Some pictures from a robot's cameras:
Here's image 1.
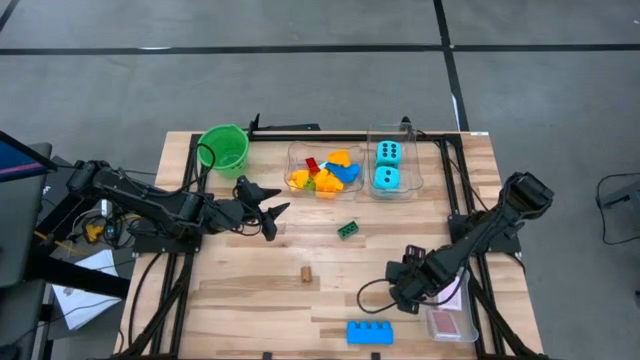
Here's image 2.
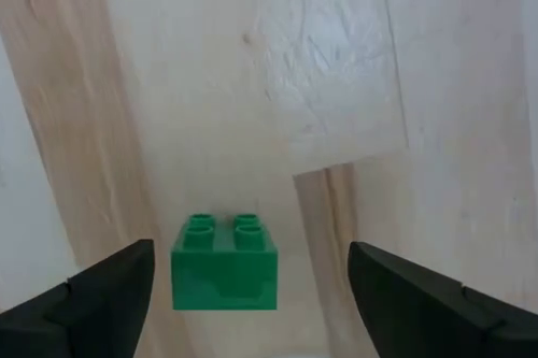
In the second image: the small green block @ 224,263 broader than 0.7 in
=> Yes.
